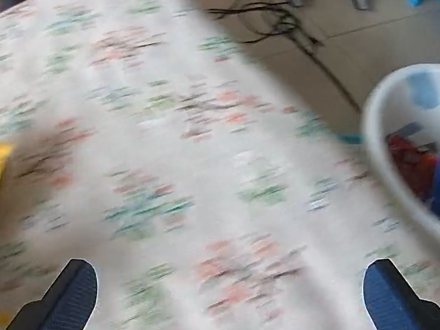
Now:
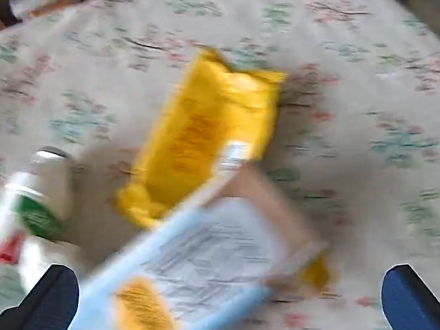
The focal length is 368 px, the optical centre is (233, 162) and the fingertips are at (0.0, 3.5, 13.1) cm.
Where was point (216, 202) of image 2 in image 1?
out of view
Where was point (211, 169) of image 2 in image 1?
out of view
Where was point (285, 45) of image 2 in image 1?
[55, 98]
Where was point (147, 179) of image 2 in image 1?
out of view
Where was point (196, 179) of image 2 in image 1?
out of view
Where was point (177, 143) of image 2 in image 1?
out of view
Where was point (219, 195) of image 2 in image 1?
out of view
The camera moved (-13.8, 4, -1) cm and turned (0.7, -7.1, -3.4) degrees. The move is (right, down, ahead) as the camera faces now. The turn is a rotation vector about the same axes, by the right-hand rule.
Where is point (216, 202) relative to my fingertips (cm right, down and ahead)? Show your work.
In image 1: out of view, so can't triangulate
Depth ≈ 14.6 cm
Right of the camera = (x - centre x) · depth / focal length = (216 - 233) · 14.6 / 368 = -0.7 cm
Down from the camera = (y - centre y) · depth / focal length = (202 - 162) · 14.6 / 368 = 1.6 cm
From the fingertips = (right, down, depth) - fingertips = (-0.7, 1.6, 14.6) - (0.0, 3.5, 13.1) = (-0.7, -1.9, 1.5) cm
Between the fingers? no
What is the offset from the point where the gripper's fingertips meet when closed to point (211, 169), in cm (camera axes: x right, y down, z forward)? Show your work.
In image 1: out of view, so can't triangulate
Depth ≈ 20.3 cm
Right of the camera = (x - centre x) · depth / focal length = (211 - 233) · 20.3 / 368 = -1.2 cm
Down from the camera = (y - centre y) · depth / focal length = (169 - 162) · 20.3 / 368 = 0.4 cm
From the fingertips = (right, down, depth) - fingertips = (-1.2, 0.4, 20.3) - (0.0, 3.5, 13.1) = (-1.2, -3.1, 7.2) cm
Between the fingers? no
